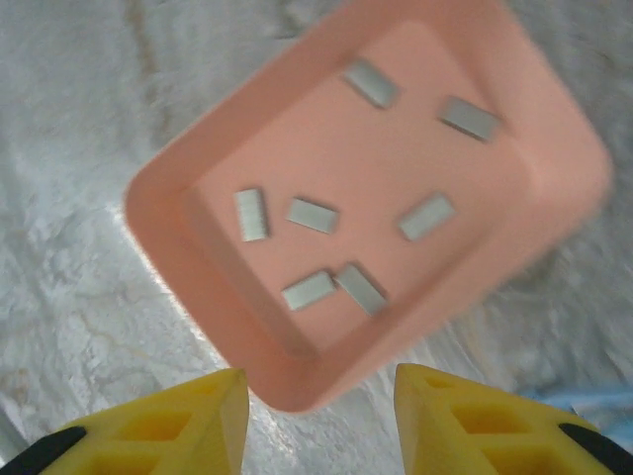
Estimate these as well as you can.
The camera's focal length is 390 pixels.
Give the depth of point (x=416, y=132) relative to the camera. Report lengths in cm.
Answer:
20.1 centimeters
Give the depth of point (x=315, y=286) relative to the camera. Report lengths in cm.
Answer:
20.5 centimeters
Give the depth of point (x=480, y=331) relative to the camera. Report lengths in cm.
Answer:
20.7 centimeters
Give the depth of point (x=44, y=155) relative to the camera. Report lengths in cm.
Answer:
21.2 centimeters
Give the depth of point (x=310, y=206) relative to the camera. Report lengths in cm.
Answer:
20.2 centimeters
Give the depth of point (x=316, y=265) relative to the camera. Report lengths in cm.
Answer:
20.8 centimeters
